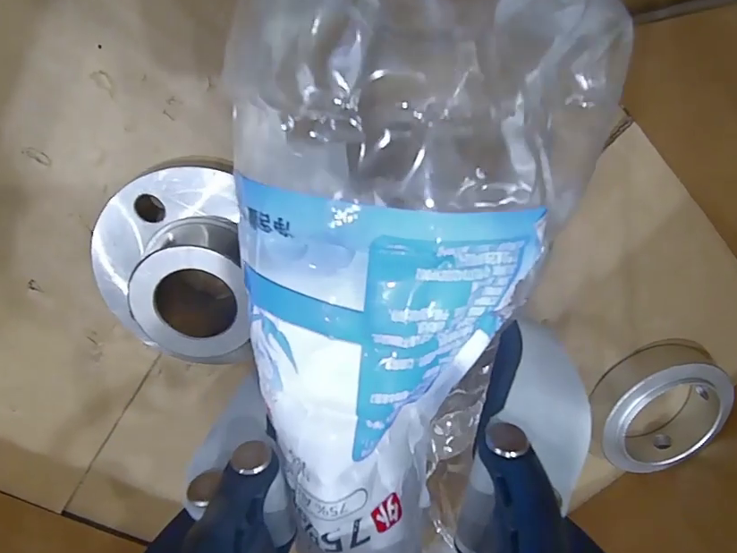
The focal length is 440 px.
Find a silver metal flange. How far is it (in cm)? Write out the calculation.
Location: (678, 370)
Edge pixels: (601, 445), (718, 367)
Apparent size = √((718 − 601)² + (445 − 367)²) = 141 px
Real size ≈ 4.9 cm
Distance from the camera = focal length × real size / apparent size = 440 × 4.9 / 141 = 15.3 cm
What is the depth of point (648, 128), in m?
0.114
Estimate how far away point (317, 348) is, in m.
0.071
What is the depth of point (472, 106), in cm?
6.0
